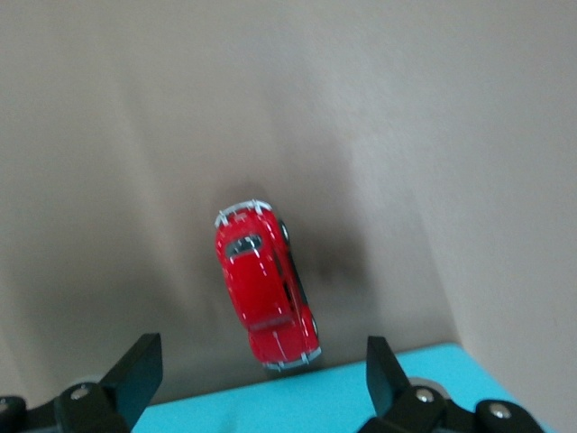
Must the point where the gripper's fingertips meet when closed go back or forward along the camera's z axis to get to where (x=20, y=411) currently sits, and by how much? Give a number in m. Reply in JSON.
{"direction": "back", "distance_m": 0.062}

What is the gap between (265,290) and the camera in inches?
8.43

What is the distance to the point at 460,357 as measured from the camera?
210 millimetres

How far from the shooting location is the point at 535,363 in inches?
9.30

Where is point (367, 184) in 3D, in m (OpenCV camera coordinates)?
(0.051, -0.022, 0.232)

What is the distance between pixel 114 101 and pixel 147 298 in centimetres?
14.3

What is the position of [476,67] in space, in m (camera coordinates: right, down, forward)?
(0.116, -0.094, 0.216)

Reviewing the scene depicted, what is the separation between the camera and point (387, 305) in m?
0.24

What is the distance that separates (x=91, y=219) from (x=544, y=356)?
1.093 ft

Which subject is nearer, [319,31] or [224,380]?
[319,31]

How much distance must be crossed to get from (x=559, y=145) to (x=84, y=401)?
276 millimetres

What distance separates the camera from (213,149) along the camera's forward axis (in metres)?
0.24

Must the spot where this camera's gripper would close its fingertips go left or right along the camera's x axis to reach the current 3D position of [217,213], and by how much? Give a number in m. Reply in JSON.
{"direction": "left", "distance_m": 0.040}

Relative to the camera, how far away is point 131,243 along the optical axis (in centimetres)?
25.4

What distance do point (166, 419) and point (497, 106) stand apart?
300mm

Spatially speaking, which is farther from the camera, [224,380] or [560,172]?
[224,380]

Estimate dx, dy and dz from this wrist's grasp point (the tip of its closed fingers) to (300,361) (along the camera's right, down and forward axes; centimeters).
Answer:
(1.7, 3.6, 6.9)

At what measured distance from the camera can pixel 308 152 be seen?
0.23 metres

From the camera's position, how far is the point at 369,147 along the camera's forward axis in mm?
229

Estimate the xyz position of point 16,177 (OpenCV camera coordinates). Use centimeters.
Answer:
(-20.3, -3.0, 25.6)

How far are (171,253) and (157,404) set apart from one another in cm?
12.2

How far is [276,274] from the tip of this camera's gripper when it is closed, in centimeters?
5.7

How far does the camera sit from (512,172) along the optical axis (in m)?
0.22

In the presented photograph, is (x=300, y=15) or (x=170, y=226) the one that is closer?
(x=300, y=15)

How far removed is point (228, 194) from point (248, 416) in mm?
142
